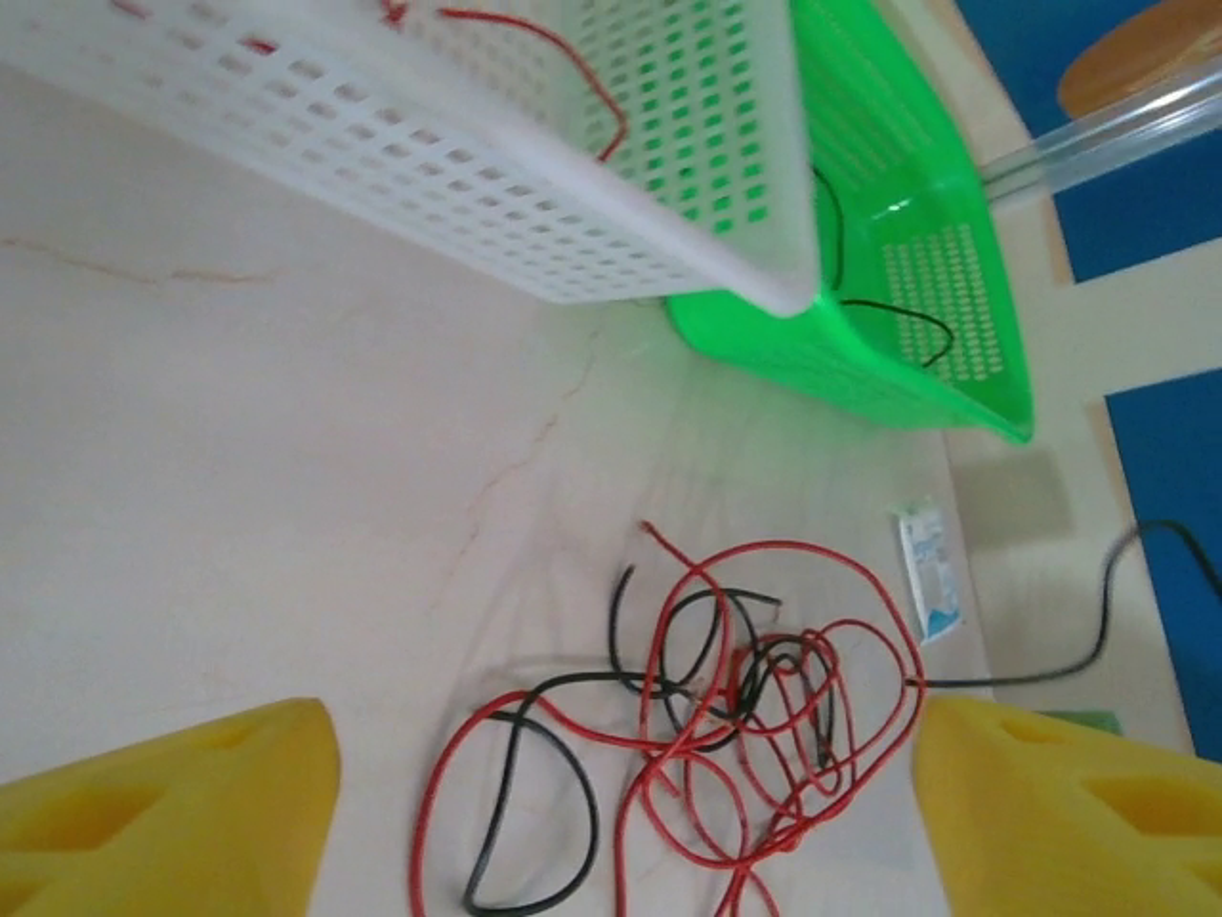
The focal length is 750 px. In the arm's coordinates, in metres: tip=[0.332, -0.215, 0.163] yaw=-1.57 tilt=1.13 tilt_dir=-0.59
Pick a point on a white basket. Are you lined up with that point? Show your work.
White basket: pixel (451, 132)
Going straight down, the gripper lands at: (170, 756)
Offset right in the picture ≈ -0.001 m
Offset up in the picture ≈ 0.134 m
Picture right, in the arm's axes = (cos(yaw), sin(yaw)) = (cos(-1.57), sin(-1.57)) = (0.001, -1.000)
Picture up, in the arm's axes = (-sin(yaw), cos(yaw)) = (1.000, 0.001)
Move = offset right × picture right + offset up × picture up = -0.001 × (0.001, -1.000) + 0.134 × (1.000, 0.001) = (0.134, 0.001) m
Target = tip + move = (0.332, -0.215) + (0.134, 0.001) = (0.466, -0.214) m
Length of the move = √(0.134² + 0.001²) = 0.134 m
Lined up (within 0.02 m)? 0.134 ≥ 0.02, so no
